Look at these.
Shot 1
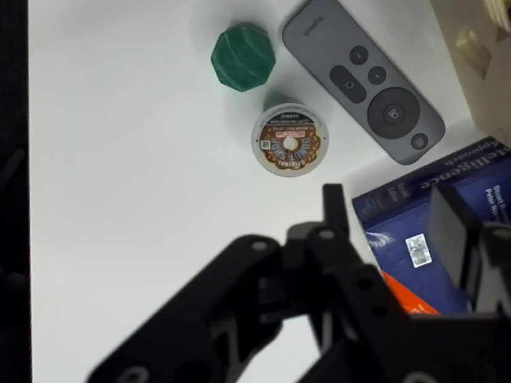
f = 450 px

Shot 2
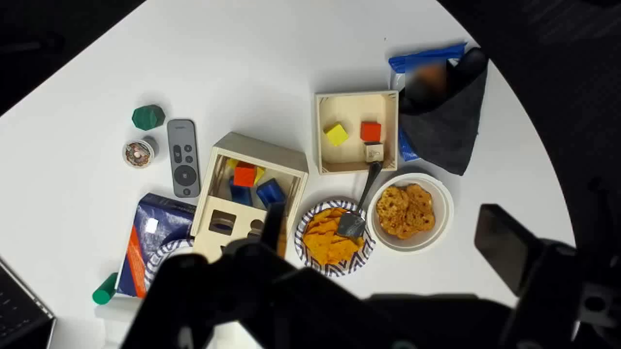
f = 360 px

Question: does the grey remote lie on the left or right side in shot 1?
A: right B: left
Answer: A

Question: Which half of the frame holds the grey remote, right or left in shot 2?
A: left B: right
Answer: A

